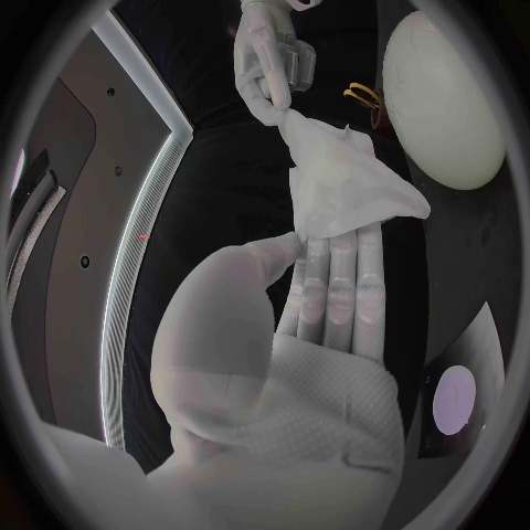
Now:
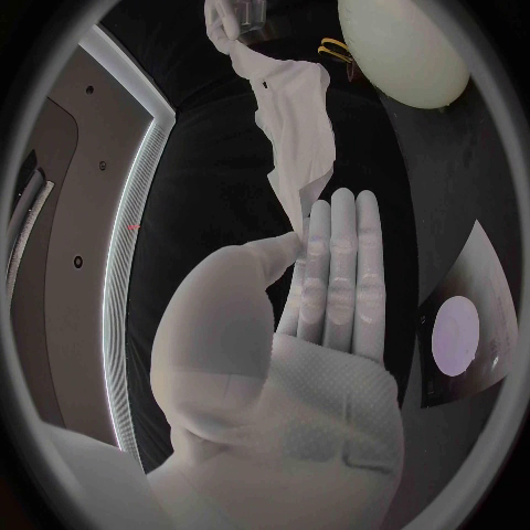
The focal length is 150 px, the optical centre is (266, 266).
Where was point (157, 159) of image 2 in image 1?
[172, 173]
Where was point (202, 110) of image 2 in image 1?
[220, 131]
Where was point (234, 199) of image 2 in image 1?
[246, 227]
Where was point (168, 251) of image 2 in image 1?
[176, 268]
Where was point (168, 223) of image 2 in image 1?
[178, 240]
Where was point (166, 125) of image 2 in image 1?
[183, 140]
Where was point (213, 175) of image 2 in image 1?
[227, 199]
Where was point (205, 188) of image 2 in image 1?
[218, 211]
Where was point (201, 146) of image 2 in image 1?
[216, 168]
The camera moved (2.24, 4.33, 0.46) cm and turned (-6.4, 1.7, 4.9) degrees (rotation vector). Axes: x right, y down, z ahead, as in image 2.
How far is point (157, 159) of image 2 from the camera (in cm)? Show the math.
In image 1: (172, 173)
Lens distortion: too large to triangulate
Depth by eye ≈ 100.6 cm
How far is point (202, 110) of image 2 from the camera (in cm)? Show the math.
In image 1: (220, 131)
Lens distortion: too large to triangulate
Depth by eye ≈ 91.5 cm
